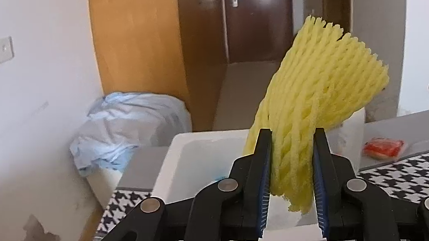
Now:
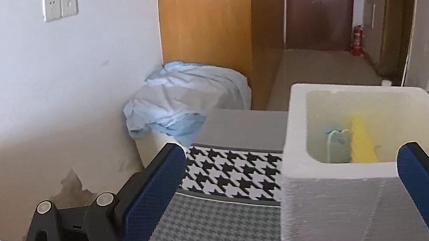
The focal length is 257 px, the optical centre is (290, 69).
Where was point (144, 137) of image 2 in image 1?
[93, 174]
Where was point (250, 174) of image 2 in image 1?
hidden
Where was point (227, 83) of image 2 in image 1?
[164, 110]
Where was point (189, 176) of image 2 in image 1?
[113, 221]
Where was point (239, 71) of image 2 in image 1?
[175, 96]
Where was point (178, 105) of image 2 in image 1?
[119, 138]
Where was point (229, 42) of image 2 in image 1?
[163, 68]
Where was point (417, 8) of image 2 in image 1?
[353, 10]
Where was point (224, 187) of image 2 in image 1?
hidden
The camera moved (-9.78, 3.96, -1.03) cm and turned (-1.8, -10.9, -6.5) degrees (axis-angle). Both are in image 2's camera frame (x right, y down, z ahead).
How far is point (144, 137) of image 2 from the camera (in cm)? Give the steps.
Match in image 1: (93, 174)
Lens distortion: too large to triangulate
Depth by eye: about 106.0 cm
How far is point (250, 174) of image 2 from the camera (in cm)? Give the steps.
Match in image 1: hidden, so can't triangulate
Depth by eye: about 38.7 cm
